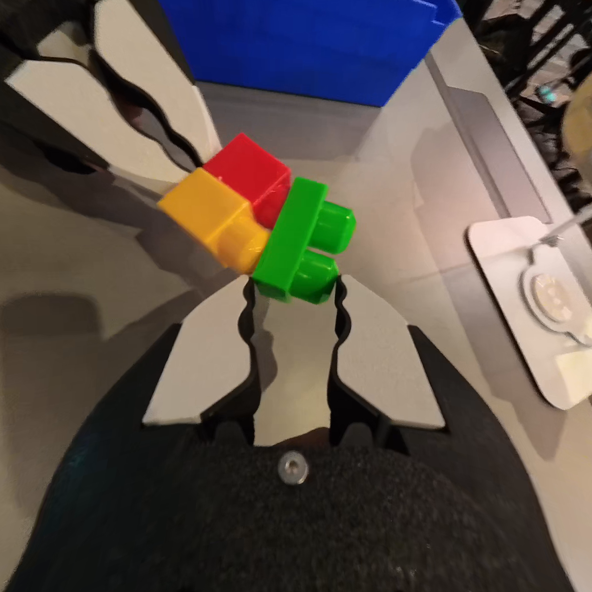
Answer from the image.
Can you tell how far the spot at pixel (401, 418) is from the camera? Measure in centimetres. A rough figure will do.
6 centimetres.
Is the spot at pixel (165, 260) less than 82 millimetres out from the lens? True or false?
False
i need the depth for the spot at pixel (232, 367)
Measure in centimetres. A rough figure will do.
7 centimetres.
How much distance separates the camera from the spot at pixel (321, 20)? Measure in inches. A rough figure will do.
9 inches, roughly.
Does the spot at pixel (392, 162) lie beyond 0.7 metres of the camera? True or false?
False
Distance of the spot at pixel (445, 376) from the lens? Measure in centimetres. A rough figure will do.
Approximately 7 centimetres.
